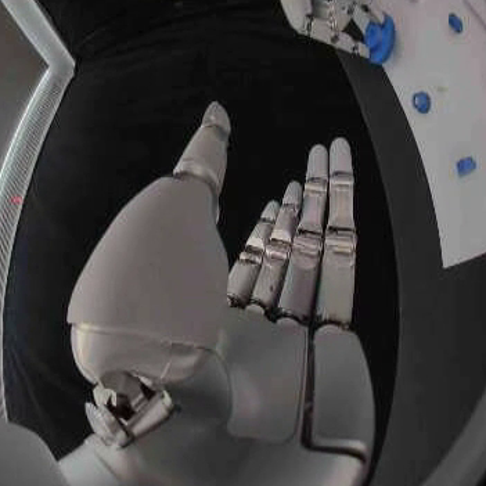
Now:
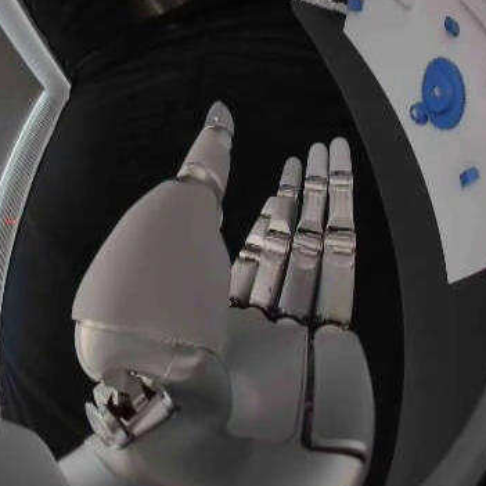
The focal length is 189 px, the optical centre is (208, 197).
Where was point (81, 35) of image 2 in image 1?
[85, 12]
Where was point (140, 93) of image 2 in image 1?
[146, 70]
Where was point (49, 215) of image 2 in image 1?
[53, 191]
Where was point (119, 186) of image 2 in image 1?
[125, 162]
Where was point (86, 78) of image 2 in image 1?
[90, 54]
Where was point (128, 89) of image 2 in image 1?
[133, 66]
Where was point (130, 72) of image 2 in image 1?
[136, 50]
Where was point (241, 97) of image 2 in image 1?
[248, 78]
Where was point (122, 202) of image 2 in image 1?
[127, 178]
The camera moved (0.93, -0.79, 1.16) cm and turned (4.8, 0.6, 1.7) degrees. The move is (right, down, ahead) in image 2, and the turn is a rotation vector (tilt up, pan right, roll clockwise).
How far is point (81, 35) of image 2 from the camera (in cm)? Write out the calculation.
Same point in image 1: (85, 12)
Lens distortion: too large to triangulate
Estimated depth: about 103.8 cm
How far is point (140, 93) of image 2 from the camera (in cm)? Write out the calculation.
Same point in image 1: (146, 70)
Lens distortion: too large to triangulate
Estimated depth: about 103.1 cm
